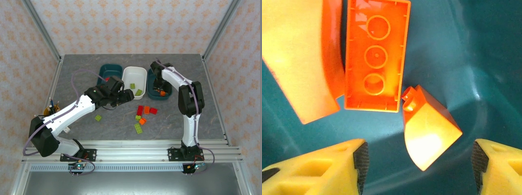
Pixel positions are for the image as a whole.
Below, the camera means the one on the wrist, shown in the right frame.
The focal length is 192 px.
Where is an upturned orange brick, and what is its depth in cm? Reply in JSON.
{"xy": [376, 53], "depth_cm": 10.4}
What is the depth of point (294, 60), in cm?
8.2
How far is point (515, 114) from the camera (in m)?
0.106
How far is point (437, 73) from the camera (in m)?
0.125
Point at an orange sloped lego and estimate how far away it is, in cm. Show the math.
Position in the image: (430, 131)
Endpoints: (402, 107), (444, 151)
Apparent size = √((444 − 402)² + (151 − 107)²) = 61 px
Actual size ≈ 3.3 cm
Distance from the camera = focal length × actual size / apparent size = 192 × 3.3 / 61 = 10.4 cm
